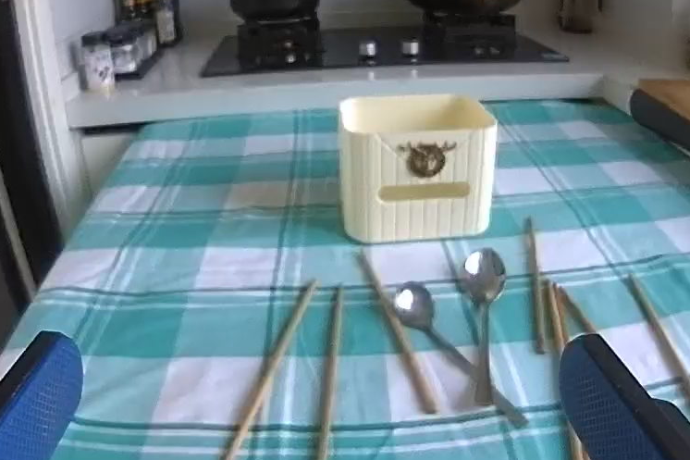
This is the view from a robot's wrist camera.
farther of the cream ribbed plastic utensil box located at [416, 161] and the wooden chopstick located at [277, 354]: The cream ribbed plastic utensil box
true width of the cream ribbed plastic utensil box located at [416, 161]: 16.0 centimeters
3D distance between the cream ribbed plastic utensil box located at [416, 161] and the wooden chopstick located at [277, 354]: 23.9 centimeters
